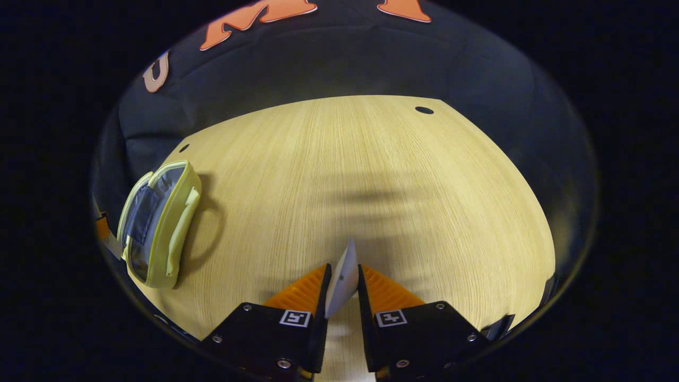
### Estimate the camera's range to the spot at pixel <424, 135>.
approx. 31.3 centimeters

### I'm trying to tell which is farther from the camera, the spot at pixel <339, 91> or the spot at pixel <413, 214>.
the spot at pixel <339, 91>

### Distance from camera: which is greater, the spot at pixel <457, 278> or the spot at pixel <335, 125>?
the spot at pixel <335, 125>

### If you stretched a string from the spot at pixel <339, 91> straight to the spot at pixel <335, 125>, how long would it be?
approx. 21.5 centimeters

